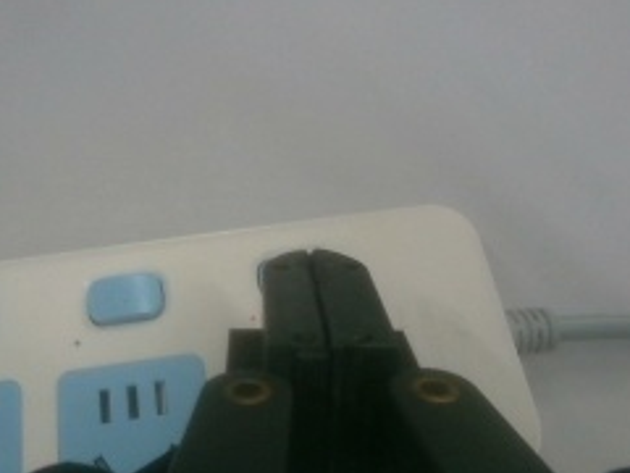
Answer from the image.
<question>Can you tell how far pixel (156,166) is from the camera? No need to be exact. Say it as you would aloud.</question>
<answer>Nineteen centimetres.</answer>
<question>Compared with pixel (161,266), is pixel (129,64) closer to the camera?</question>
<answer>Nope.</answer>
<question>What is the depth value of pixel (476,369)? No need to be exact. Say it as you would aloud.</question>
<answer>Fourteen centimetres.</answer>
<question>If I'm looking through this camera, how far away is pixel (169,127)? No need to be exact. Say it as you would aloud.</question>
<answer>Nineteen centimetres.</answer>
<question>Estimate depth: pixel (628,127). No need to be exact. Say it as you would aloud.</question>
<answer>Twenty-two centimetres.</answer>
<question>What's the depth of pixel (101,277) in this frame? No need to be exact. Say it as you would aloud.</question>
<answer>Fourteen centimetres.</answer>
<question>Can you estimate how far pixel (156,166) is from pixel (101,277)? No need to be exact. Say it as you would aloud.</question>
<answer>Six centimetres.</answer>
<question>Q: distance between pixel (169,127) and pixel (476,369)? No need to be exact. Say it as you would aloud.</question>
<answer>Twelve centimetres.</answer>
